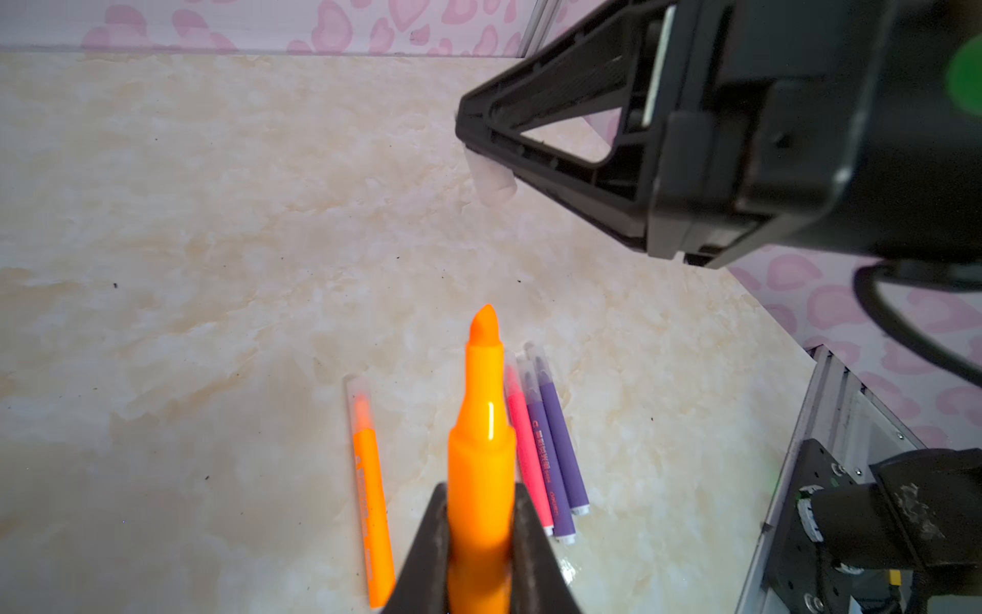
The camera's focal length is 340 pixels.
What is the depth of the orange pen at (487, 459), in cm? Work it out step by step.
Physical span ≈ 1.4 cm
Opposite edges: (448, 459), (515, 460)
Apparent span = √((515 - 448)² + (460 - 459)²) = 67 px
Distance from the camera = focal length × physical span / apparent span = 340 × 1.4 / 67 = 7.1 cm
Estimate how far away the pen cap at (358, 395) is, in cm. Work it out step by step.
Physical span ≈ 4.0 cm
Opposite edges: (356, 376), (362, 430)
Apparent span = √((362 - 356)² + (430 - 376)²) = 54 px
Distance from the camera = focal length × physical span / apparent span = 340 × 4.0 / 54 = 25.2 cm
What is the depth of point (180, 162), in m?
0.302
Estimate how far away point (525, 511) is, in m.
0.073
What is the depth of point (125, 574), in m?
0.175
